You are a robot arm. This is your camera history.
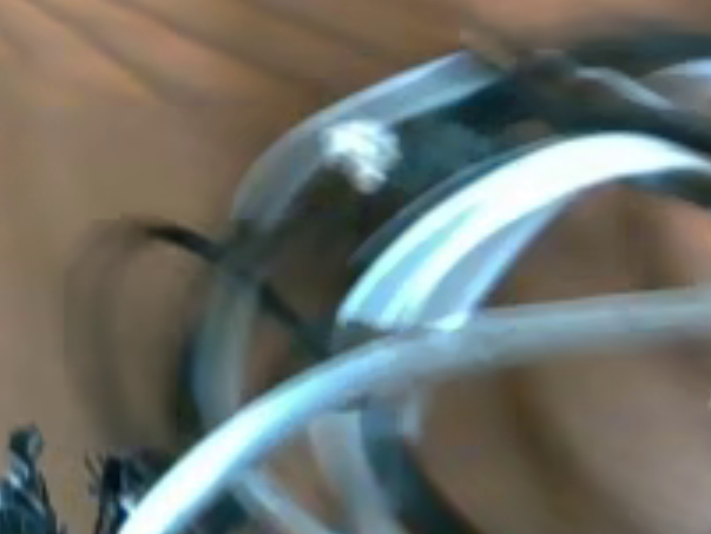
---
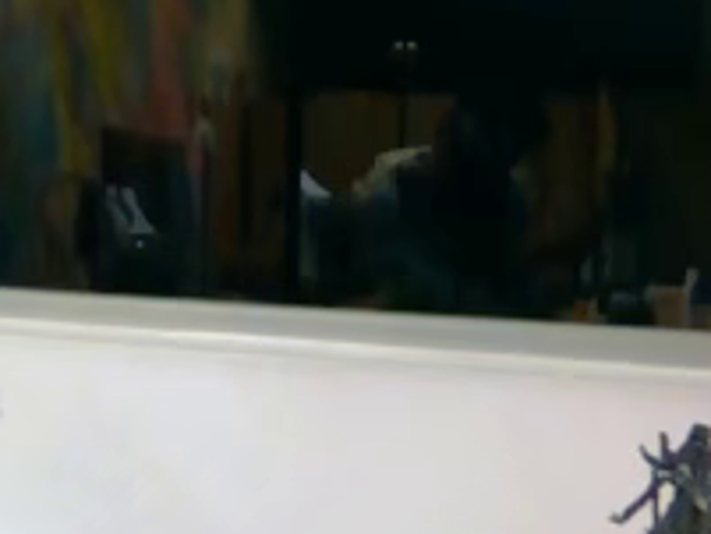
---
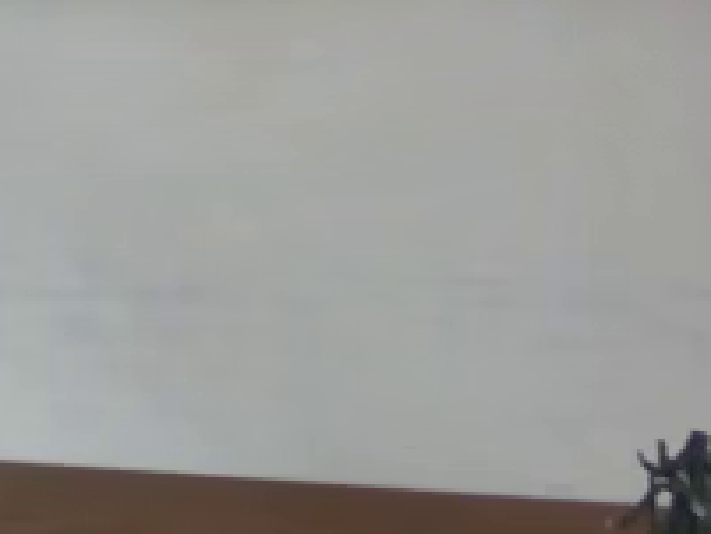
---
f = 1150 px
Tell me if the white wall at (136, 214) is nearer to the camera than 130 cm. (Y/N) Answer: Y
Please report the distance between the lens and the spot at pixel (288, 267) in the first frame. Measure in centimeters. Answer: ~29.7 cm
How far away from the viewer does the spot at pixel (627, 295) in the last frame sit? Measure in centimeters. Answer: ~79.3 cm
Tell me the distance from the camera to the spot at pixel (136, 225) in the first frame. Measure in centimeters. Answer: ~33.3 cm
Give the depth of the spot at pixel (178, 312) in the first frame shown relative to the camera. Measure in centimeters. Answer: ~31.8 cm
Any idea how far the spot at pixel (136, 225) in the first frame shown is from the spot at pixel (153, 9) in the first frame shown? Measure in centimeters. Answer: ~6.8 cm
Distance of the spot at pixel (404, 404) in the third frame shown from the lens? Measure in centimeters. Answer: ~82.4 cm
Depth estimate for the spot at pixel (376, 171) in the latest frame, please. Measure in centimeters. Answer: ~76.5 cm
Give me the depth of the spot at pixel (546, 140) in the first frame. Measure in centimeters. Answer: ~25.2 cm
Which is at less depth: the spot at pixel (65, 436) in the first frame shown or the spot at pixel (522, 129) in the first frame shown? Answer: the spot at pixel (522, 129) in the first frame shown
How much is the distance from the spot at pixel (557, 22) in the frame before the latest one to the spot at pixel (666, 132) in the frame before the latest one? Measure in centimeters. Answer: ~10.1 cm
